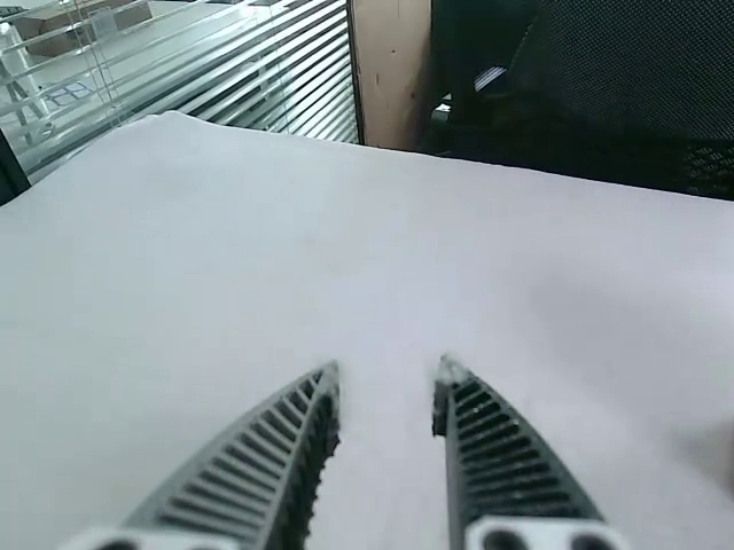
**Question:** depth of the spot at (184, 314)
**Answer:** Roughly 32 centimeters.

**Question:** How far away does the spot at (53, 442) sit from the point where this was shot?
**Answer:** The spot at (53, 442) sits about 26 centimeters away.

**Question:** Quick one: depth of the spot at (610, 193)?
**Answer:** Looks like 39 centimeters.

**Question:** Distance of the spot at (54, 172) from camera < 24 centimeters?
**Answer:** no

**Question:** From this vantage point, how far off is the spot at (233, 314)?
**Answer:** 31 centimeters, roughly.

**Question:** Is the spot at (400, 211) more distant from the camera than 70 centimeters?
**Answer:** no

